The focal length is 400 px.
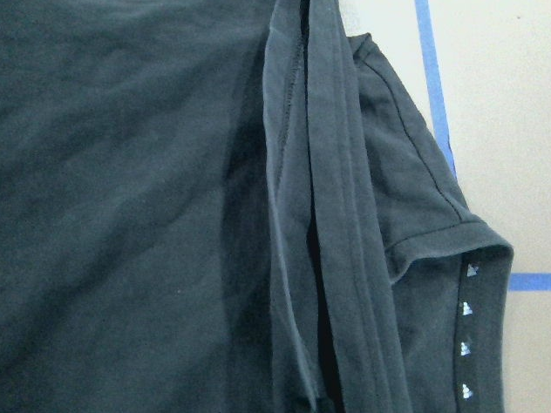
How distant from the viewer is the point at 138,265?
0.628ft

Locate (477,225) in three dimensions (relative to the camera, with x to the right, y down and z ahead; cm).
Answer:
(10.8, 1.0, 21.6)

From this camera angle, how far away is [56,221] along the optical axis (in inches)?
7.48

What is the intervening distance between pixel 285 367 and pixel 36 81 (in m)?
0.185

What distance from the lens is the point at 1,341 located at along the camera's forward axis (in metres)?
0.170

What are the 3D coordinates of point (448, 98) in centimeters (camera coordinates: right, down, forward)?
(11.0, -6.9, 25.6)

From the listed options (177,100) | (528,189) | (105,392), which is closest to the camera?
(105,392)

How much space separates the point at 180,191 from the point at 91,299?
0.064m

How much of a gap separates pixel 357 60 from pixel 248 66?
2.75 inches

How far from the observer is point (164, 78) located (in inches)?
8.48

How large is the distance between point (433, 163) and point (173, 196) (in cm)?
14.6

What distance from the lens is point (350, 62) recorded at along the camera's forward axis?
230mm

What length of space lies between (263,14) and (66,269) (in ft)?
0.585

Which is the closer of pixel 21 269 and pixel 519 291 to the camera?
pixel 21 269

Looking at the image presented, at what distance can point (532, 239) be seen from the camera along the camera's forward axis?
0.236 m

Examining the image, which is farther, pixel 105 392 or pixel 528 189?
pixel 528 189

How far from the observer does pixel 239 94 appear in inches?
8.72

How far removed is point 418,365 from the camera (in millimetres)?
197

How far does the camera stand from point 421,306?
20.6 centimetres

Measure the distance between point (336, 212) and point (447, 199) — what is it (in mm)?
71

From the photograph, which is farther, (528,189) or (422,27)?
(422,27)

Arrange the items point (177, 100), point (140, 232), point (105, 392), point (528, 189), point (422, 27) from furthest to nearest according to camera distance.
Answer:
1. point (422, 27)
2. point (528, 189)
3. point (177, 100)
4. point (140, 232)
5. point (105, 392)

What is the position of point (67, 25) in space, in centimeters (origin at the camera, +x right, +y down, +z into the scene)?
(-10.9, -9.5, 21.1)
